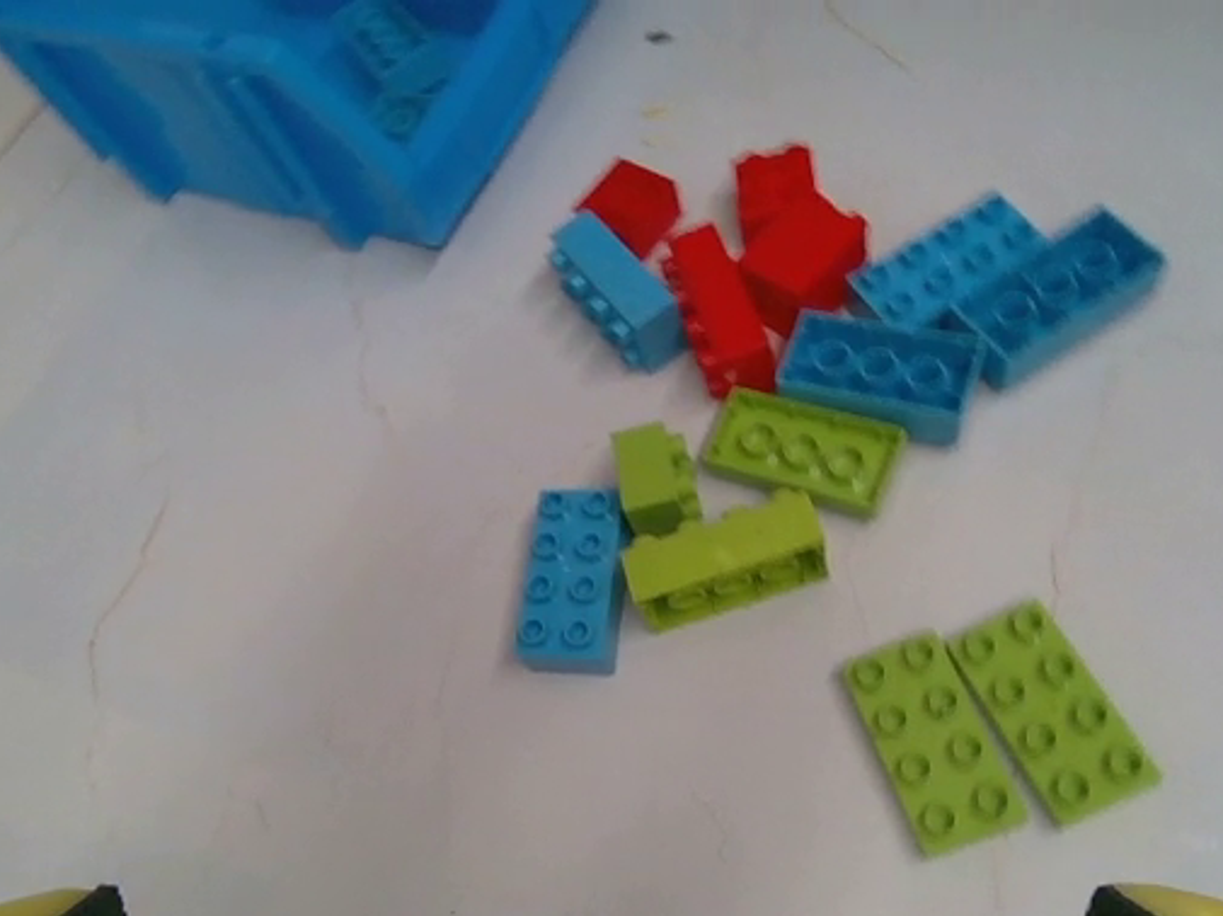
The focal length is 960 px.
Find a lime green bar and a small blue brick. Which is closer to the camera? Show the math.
Lime green bar: pixel (1083, 762), depth ≈ 27.3 cm
Small blue brick: pixel (611, 284), depth ≈ 36.0 cm
Depths: 27.3 < 36.0
Closer: lime green bar
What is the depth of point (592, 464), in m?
0.368
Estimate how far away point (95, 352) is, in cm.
47.4
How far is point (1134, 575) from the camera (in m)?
0.298
